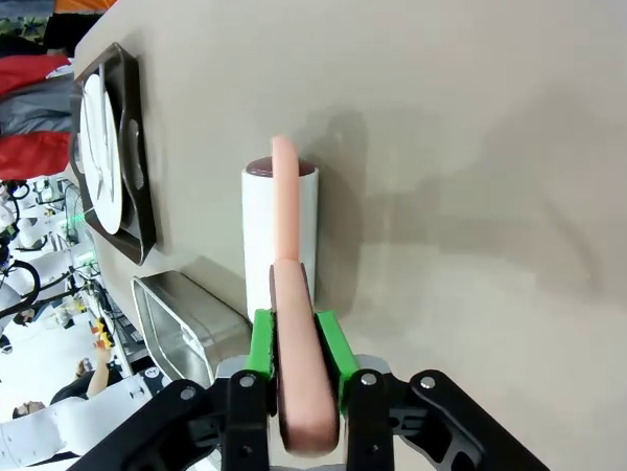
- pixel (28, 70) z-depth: 1.012 meters
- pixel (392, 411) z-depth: 0.112 meters
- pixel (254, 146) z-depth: 0.275 meters
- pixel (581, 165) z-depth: 0.128 meters
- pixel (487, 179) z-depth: 0.162 meters
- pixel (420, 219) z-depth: 0.193 meters
